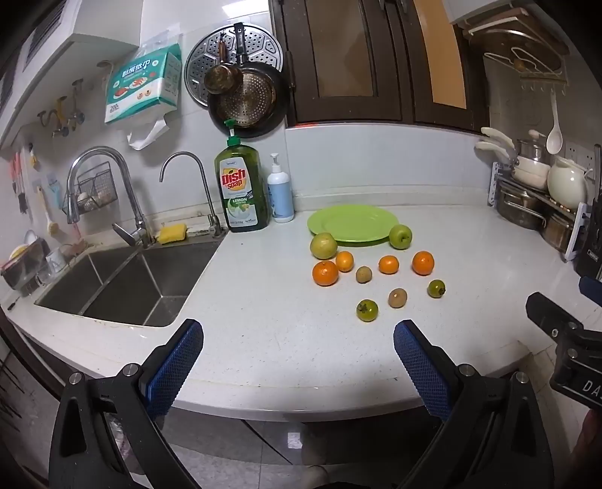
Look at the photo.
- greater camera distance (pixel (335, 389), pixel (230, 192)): Pixel (230, 192)
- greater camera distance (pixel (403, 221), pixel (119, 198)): Pixel (119, 198)
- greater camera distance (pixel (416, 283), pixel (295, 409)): Pixel (416, 283)
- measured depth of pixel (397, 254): 43 centimetres
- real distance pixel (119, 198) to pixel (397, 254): 94 centimetres
